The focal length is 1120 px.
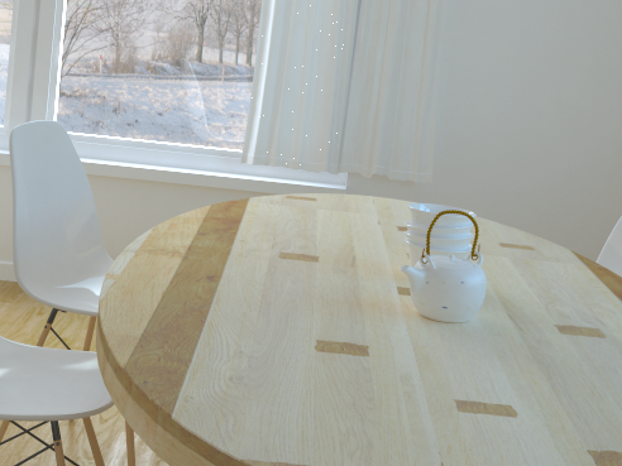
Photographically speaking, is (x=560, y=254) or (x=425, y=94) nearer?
(x=560, y=254)

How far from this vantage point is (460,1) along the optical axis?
14.9 feet

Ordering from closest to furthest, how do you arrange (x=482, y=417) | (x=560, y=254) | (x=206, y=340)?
1. (x=482, y=417)
2. (x=206, y=340)
3. (x=560, y=254)

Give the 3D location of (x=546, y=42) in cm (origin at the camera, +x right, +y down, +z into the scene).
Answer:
(98, -79, 457)

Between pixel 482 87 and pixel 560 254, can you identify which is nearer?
pixel 560 254

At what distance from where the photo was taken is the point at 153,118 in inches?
187

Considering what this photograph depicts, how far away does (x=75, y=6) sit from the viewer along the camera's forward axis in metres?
4.65

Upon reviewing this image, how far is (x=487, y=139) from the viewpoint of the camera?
4656 mm

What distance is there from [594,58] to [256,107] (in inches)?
56.0

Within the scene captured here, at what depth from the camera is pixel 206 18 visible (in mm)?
4655

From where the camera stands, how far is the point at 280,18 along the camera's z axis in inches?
177

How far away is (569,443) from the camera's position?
1625 mm

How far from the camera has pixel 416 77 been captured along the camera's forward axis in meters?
4.54

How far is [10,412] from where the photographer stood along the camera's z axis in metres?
2.20

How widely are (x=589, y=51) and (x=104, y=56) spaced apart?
204 centimetres

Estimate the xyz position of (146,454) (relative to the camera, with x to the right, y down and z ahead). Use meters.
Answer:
(-0.46, 0.61, 3.24)

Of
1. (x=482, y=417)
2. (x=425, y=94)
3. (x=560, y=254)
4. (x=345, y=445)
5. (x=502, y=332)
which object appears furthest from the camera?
(x=425, y=94)

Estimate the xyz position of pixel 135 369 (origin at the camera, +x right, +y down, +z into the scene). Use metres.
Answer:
(-0.27, 0.20, 1.74)

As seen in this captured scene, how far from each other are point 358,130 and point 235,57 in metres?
0.62

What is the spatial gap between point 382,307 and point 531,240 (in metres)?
0.95

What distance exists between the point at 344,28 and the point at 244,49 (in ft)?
1.56

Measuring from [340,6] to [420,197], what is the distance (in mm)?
877
